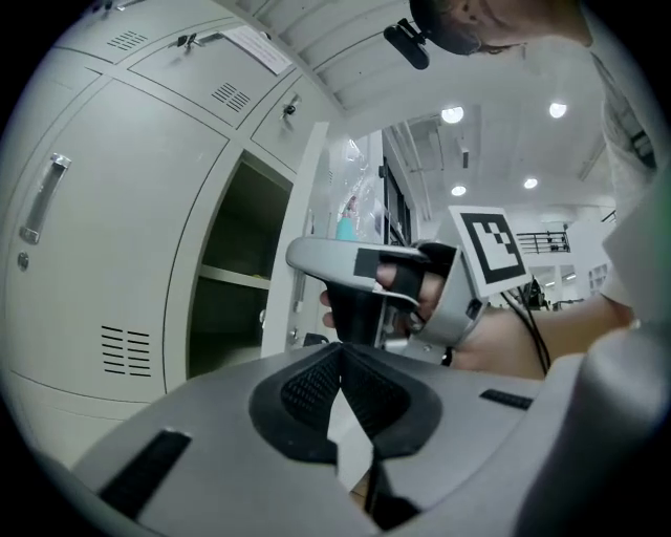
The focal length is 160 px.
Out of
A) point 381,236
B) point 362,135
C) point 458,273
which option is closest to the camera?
point 458,273

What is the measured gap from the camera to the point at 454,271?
0.081 m

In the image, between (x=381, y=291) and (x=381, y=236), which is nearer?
(x=381, y=291)

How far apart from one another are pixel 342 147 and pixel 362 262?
59.8cm

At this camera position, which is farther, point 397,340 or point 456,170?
point 456,170

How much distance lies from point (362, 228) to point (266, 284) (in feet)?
1.376

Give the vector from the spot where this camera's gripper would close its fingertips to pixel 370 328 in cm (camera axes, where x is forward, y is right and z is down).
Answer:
(2.8, 2.2, 0.2)

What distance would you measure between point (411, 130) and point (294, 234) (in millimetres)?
4880

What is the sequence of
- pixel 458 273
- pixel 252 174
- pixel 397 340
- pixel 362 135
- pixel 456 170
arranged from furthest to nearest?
pixel 456 170 → pixel 362 135 → pixel 252 174 → pixel 397 340 → pixel 458 273

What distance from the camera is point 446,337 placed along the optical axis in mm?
80

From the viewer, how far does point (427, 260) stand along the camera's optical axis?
0.318 feet

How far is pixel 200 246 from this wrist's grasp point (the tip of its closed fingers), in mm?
225

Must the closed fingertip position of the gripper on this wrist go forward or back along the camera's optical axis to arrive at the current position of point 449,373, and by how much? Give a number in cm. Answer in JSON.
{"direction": "back", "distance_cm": 5.1}

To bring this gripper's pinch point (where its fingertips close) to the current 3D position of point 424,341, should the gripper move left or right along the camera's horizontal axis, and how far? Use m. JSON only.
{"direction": "right", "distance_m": 0.047}

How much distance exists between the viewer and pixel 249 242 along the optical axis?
56.8 cm

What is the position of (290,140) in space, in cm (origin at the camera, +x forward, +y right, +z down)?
(30.4, -11.1, -30.2)

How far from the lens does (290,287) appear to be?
0.125 m

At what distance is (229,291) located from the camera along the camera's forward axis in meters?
0.525

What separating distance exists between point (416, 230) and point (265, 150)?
5784 mm

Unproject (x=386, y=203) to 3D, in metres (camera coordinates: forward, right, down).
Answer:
(2.974, 0.965, -1.290)

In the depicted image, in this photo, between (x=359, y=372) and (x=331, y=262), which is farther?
(x=331, y=262)

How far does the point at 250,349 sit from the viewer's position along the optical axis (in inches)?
17.28

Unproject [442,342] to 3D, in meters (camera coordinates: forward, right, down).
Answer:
(0.083, 0.066, 0.047)

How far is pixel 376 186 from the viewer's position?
6.438ft

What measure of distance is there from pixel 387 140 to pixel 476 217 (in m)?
4.165

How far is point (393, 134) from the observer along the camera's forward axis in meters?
2.979

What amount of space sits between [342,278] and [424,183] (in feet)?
18.136
